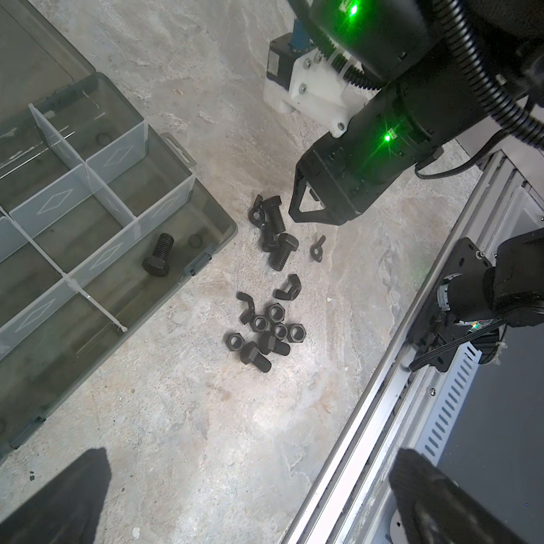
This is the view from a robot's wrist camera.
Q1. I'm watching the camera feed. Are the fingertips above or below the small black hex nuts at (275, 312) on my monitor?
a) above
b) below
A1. b

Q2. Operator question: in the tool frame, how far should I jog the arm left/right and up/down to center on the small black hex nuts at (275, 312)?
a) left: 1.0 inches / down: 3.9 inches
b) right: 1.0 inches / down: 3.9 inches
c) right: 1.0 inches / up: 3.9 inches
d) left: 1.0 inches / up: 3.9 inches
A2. b

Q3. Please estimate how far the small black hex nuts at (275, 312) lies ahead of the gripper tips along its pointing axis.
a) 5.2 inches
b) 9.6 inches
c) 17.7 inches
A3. b

